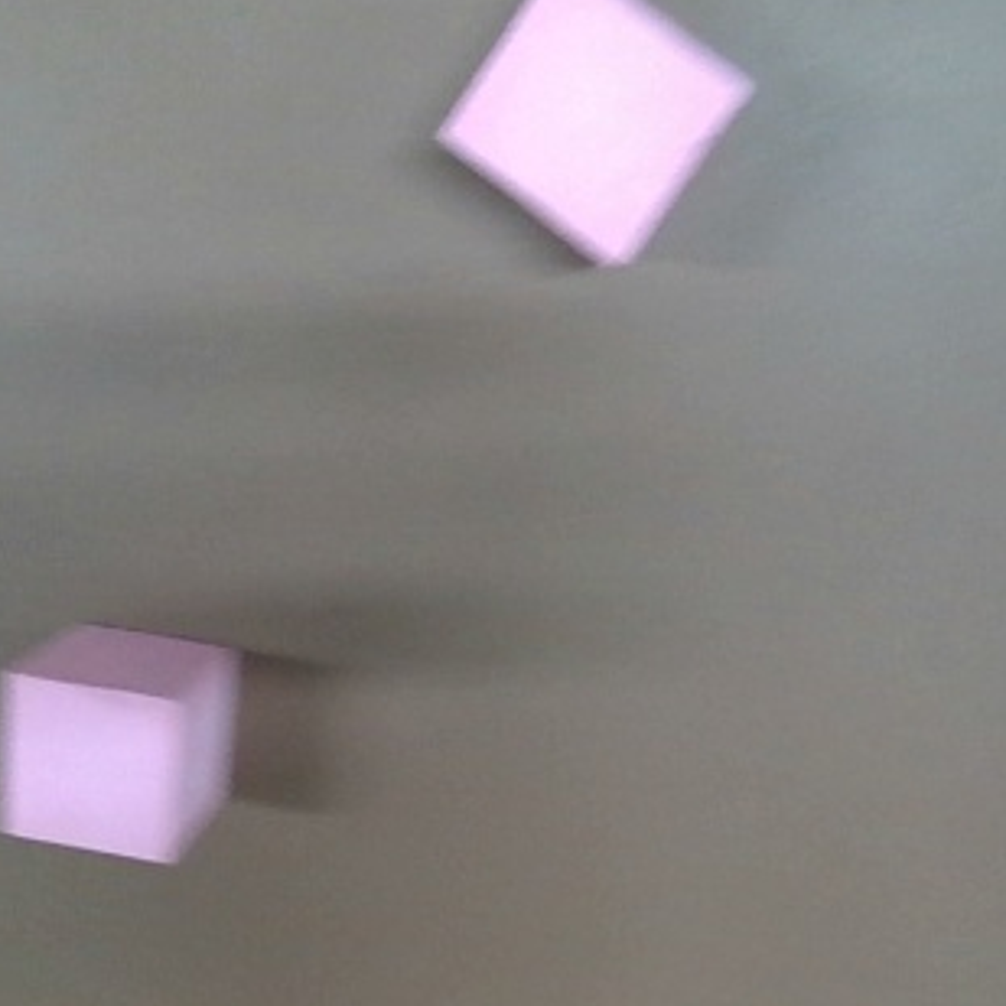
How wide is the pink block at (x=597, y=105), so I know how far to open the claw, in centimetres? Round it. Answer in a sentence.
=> A grasp on the pink block at (x=597, y=105) requires a jaw opening of about 7 centimetres.
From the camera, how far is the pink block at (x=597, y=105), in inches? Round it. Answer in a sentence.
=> From the viewpoint of this photo, the pink block at (x=597, y=105) is 14 inches away.
